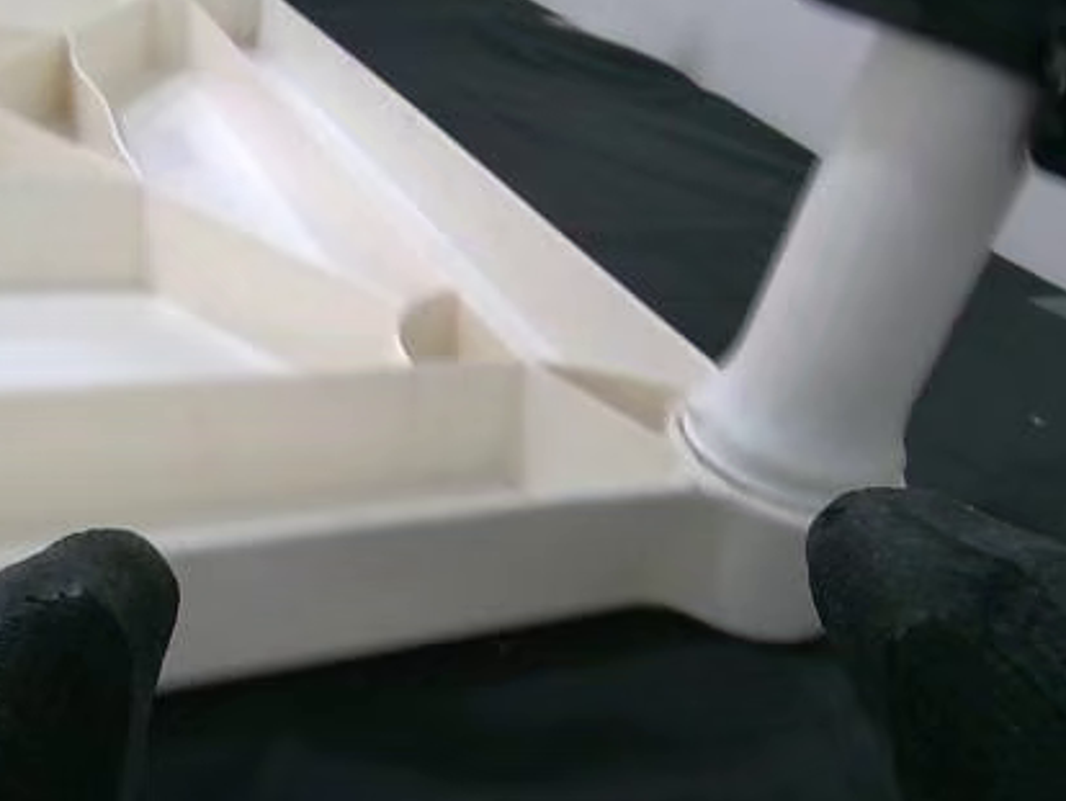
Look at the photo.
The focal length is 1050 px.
(1) How wide should I open the fingers to get around the white tube located at (x=804, y=418) (mm)? A rough figure will do. Digits only.
Solution: 41
(2) Sanity check: how long is the white tube located at (x=804, y=418) really (mm)? A rough figure will do. Digits only.
Solution: 105
(3) what depth is the white tube located at (x=804, y=418) at
I need it in mm. A rough figure will do. Digits only.
Solution: 249
